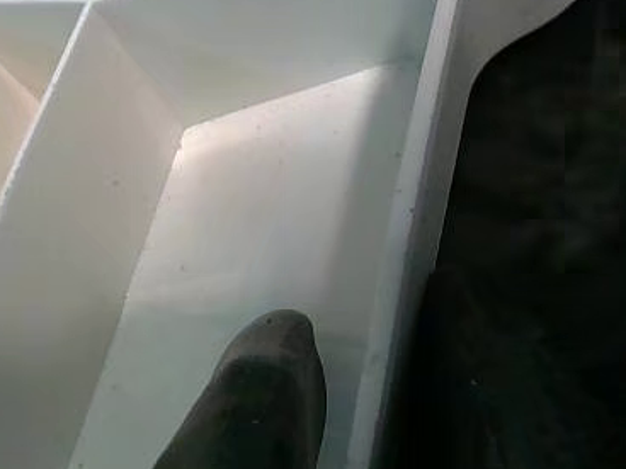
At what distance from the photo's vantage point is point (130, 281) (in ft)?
0.46

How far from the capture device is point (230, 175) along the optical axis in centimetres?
14.5

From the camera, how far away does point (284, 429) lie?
0.07m

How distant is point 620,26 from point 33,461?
0.408ft

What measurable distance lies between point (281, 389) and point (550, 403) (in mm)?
28

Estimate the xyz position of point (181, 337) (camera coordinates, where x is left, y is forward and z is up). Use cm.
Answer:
(2.5, 12.9, -1.9)

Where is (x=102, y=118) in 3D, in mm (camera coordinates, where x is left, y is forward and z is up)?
(42, 137, 23)

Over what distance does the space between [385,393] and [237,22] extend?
8.6 cm

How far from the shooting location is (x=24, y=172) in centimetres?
11.7

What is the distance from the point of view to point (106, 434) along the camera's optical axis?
0.404 feet

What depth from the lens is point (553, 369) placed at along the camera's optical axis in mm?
78

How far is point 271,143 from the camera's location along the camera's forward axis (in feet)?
0.47

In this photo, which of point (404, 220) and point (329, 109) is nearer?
point (404, 220)

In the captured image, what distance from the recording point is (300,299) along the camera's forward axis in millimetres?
123

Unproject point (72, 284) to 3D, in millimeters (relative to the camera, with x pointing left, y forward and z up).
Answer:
(45, 128, -9)

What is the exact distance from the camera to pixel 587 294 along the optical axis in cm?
9.6

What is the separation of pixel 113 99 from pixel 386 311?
3.29 inches

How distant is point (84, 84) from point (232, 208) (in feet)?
0.12

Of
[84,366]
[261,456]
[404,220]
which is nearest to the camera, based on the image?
[261,456]

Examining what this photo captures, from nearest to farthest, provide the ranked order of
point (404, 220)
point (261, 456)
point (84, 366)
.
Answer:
point (261, 456), point (404, 220), point (84, 366)

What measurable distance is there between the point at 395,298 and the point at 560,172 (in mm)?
41

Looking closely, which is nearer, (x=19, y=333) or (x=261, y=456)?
(x=261, y=456)
